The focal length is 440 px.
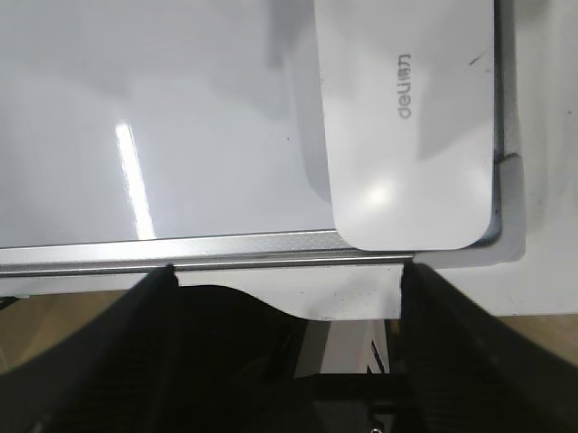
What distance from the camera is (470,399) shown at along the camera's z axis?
0.081 meters

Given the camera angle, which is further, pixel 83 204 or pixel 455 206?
pixel 83 204

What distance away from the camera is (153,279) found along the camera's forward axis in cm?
10.6

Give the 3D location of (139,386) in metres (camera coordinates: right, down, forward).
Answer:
(-0.031, 0.038, 0.091)

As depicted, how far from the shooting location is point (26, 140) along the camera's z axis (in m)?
0.242

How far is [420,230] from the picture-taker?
18.0cm

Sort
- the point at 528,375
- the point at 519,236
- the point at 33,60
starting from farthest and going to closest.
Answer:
the point at 33,60, the point at 519,236, the point at 528,375

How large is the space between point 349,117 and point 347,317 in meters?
0.120

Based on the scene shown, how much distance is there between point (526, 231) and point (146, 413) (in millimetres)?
184

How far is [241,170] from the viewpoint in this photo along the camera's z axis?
22.0cm

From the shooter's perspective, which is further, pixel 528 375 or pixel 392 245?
pixel 392 245

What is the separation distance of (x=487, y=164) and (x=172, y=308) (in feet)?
0.401

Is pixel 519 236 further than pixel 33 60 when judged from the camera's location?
No

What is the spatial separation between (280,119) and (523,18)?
11.0 cm

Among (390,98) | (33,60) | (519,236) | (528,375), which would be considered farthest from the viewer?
(33,60)

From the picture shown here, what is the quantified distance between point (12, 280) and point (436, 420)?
0.263 m

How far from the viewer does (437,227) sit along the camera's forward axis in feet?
0.585

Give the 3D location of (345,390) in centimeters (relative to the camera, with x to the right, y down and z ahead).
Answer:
(3.3, 11.5, 26.9)

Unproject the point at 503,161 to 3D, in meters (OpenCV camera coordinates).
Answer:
(0.089, -0.016, 0.186)

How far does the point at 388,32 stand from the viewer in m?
0.159

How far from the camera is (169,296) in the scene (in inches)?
4.42

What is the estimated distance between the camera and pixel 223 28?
20.3cm

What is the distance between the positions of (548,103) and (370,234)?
0.095 metres
